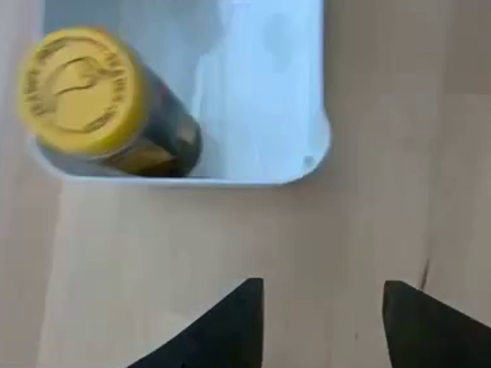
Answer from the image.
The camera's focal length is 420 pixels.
Question: Which vertical rule-of-thirds line is the yellow-lidded spice jar nearer to: right or left?
a. right
b. left
Answer: b. left

Question: Rotate the picture 90 degrees clockwise: which edge, top or bottom, is the yellow-lidded spice jar now closer to?
a. bottom
b. top
Answer: b. top

